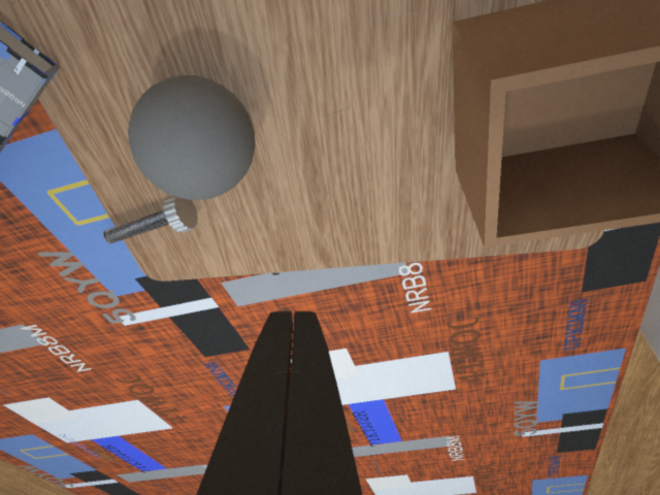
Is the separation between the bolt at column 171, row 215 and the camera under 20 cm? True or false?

False

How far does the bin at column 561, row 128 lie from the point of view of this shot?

24.1 cm, roughly.

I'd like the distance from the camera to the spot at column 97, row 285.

That's 33.9 cm.

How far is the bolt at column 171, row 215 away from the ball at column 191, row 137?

My estimate is 8.5 cm.

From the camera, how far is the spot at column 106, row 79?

Estimated at 22.6 cm.

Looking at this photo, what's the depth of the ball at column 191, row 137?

The ball at column 191, row 137 sits about 18.8 cm away.

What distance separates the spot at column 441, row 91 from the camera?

That's 22.9 cm.

